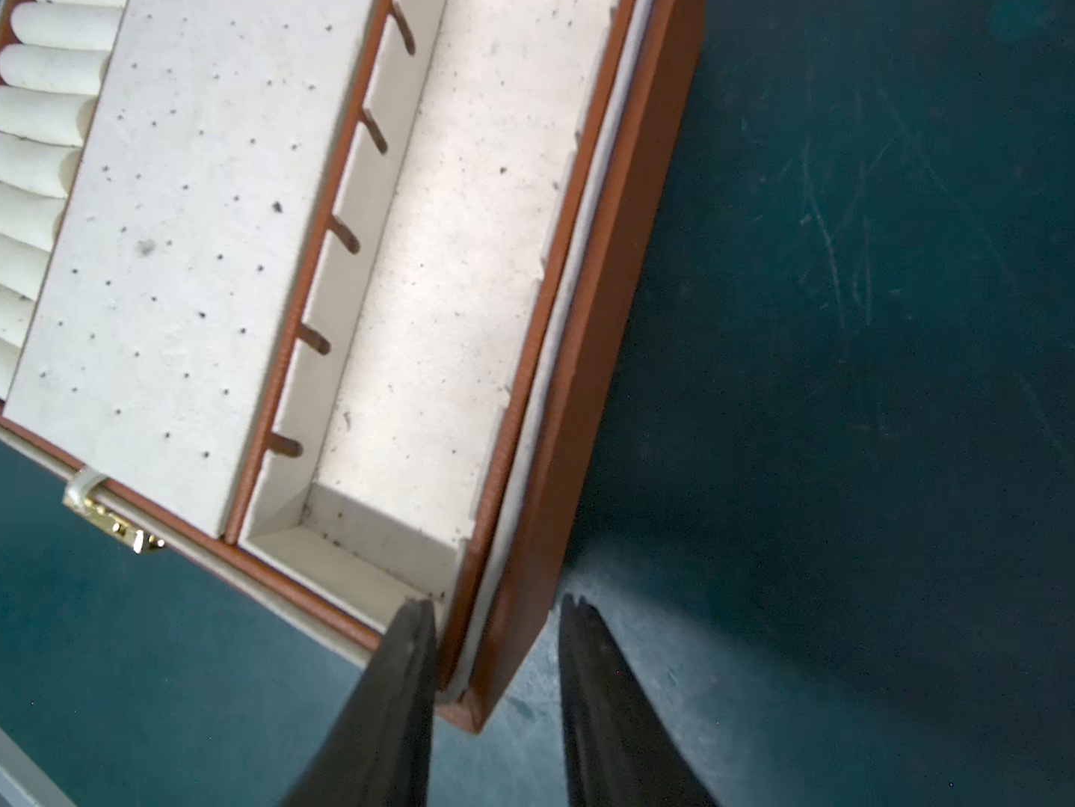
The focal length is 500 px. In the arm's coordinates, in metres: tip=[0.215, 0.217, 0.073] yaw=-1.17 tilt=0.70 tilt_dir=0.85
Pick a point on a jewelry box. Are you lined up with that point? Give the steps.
Jewelry box: pixel (595, 282)
Spot straight below the gripper: (490, 632)
Offset right in the picture ≈ 0.022 m
Offset up in the picture ≈ 0.061 m
Picture right, in the arm's axes = (cos(yaw), sin(yaw)) = (cos(-1.17), sin(-1.17)) = (0.390, -0.921)
Picture up, in the arm's axes = (-sin(yaw), cos(yaw)) = (0.921, 0.390)
Move = offset right * picture right + offset up * picture up = 0.022 * (0.390, -0.921) + 0.061 * (0.921, 0.390) = (0.065, 0.004) m
New position = tip + move = (0.215, 0.217) + (0.065, 0.004) = (0.280, 0.221) m
Length of the move = sqrt(0.065^2 + 0.004^2) = 0.065 m
Lined up (within 0.02 m)? 0.065 >= 0.02, so no
